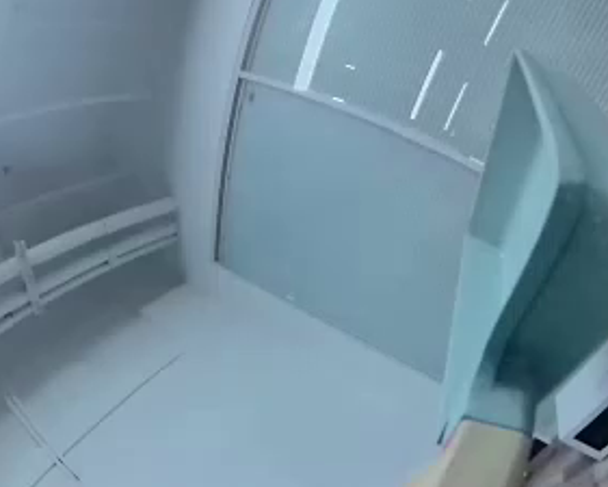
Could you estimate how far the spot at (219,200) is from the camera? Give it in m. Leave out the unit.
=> 2.0
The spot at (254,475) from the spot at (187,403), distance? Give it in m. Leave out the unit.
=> 0.5
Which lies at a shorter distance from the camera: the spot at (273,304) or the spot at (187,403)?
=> spot at (187,403)
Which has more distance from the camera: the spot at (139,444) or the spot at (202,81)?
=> spot at (202,81)
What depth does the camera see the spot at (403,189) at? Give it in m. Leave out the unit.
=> 1.4
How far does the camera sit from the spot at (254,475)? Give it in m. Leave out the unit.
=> 1.2
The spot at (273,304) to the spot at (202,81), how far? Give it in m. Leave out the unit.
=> 1.3
